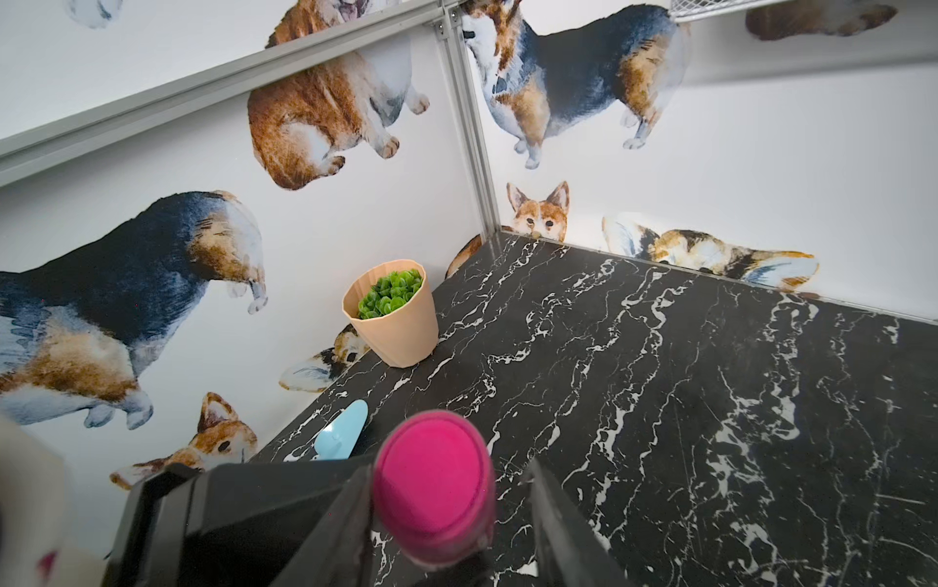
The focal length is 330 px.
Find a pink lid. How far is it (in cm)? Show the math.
Location: (435, 475)
Opposite edges: (373, 487), (493, 487)
Size in pixels = 493 - 373 = 120 px
True size ≈ 3.1 cm
Depth = focal length · true size / size in pixels = 330 · 3.1 / 120 = 8.5 cm
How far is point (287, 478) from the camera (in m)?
0.106
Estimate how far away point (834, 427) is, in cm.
32.0
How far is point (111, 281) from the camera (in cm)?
37.6
